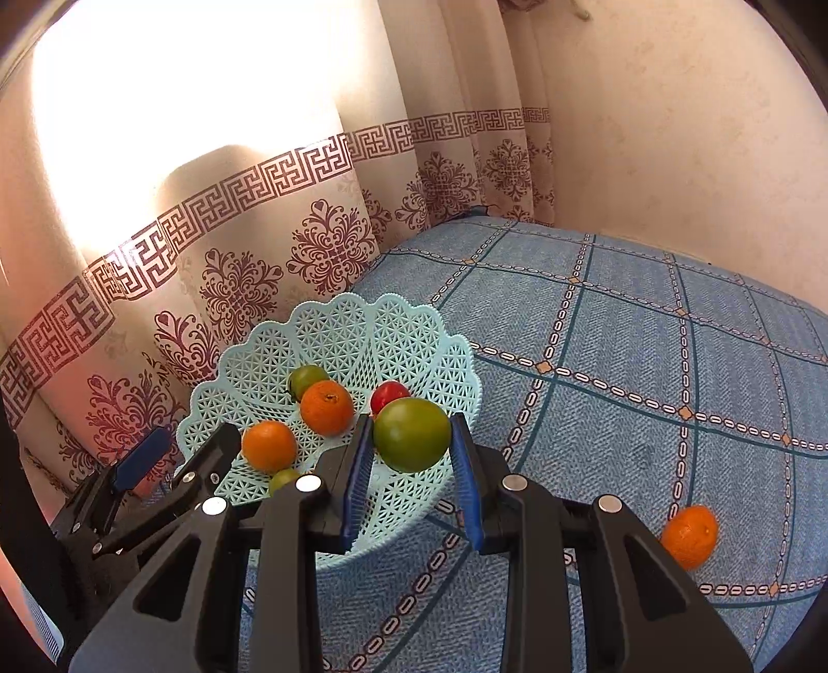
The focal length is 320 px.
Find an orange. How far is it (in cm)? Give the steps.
Pixel: (326, 407)
Opposite edges: (309, 387), (345, 430)
Size in pixels = sqrt((345 - 309)**2 + (430 - 387)**2) = 56 px
Physical size ~ 3.9 cm
Distance from the camera = focal length * physical size / size in pixels = 320 * 3.9 / 56 = 22.3 cm
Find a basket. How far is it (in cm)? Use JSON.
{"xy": [366, 344], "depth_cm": 26.8}
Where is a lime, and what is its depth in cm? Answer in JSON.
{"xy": [412, 430], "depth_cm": 11.0}
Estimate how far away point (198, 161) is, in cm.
25.8
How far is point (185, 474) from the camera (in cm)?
10.7
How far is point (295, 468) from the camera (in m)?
0.210
